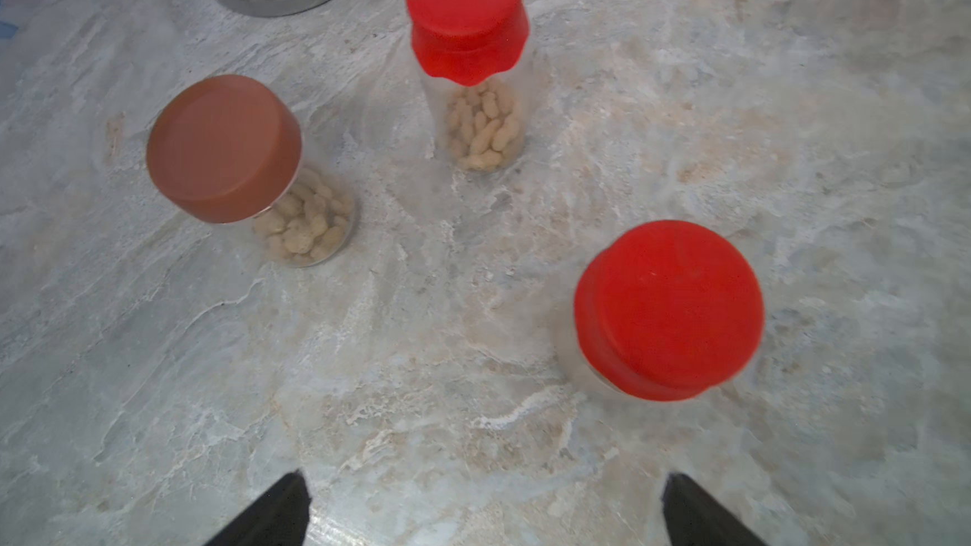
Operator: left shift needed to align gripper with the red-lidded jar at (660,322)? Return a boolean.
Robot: False
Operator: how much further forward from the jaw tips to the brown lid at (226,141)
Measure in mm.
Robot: 162 millimeters
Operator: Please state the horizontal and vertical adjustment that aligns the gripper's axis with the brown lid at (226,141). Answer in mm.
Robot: Left 154 millimeters, then up 58 millimeters
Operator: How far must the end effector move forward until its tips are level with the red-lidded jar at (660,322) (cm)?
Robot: 6.1 centimeters
